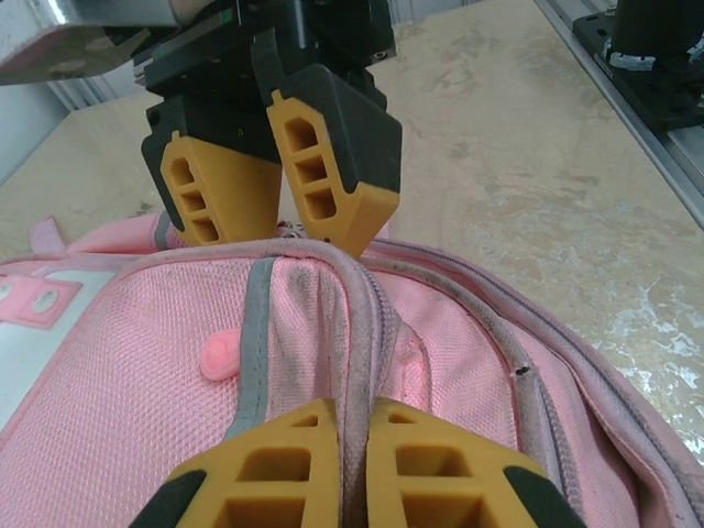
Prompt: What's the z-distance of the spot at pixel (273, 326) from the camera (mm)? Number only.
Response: 111

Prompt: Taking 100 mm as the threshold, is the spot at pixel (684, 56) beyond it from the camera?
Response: Yes

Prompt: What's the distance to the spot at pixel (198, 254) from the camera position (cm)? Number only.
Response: 14.8

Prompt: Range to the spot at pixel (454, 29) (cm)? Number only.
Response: 51.6

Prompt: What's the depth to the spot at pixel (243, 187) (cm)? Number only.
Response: 17.7

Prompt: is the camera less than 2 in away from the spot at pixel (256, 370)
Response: No

